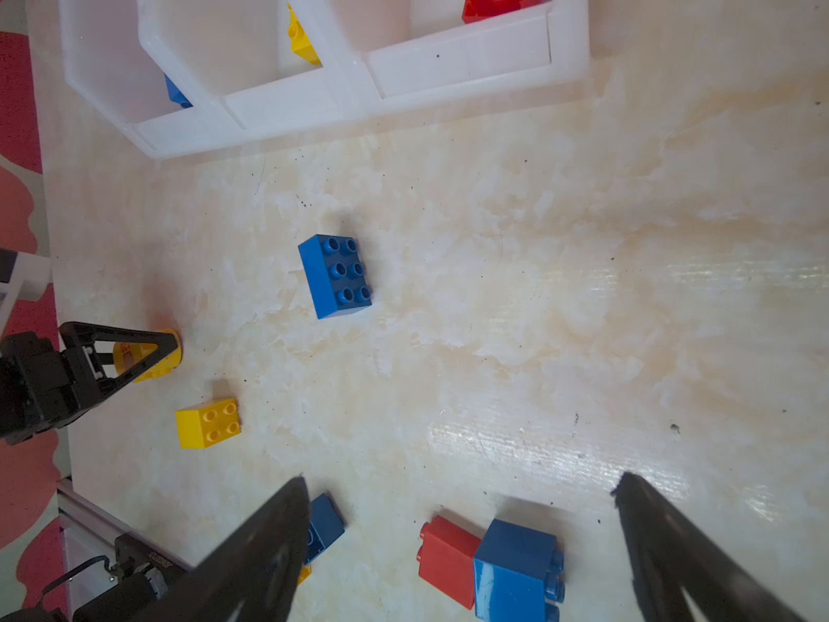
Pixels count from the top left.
**Question:** To get the yellow brick at pixel 208,424 onto the blue lego at pixel 329,253, is the required image direction down or up?
**Answer:** Up

**Question:** Toward the blue brick at pixel 325,521, how far does the yellow brick at pixel 208,424 need to go in each camera direction: left/right, up/down, forward/back? (Unit: cm)
**Answer:** 11.7 cm to the right, 5.5 cm down, 4.0 cm back

**Question:** Which direction in the image should the blue lego at pixel 329,253 move to be in line with the gripper? Say right or left.
**Answer:** Right

